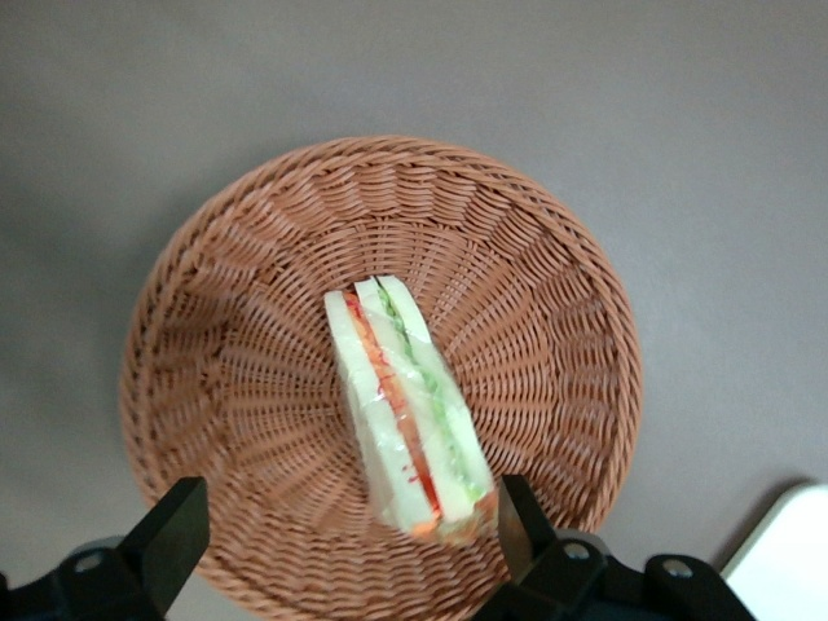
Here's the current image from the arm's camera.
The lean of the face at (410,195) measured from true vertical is 30°.
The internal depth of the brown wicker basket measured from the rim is 4.3 centimeters.
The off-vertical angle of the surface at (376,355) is 41°.
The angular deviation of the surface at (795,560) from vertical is 88°.
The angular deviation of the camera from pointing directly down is 8°.
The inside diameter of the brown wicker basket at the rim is 26.6 centimeters.
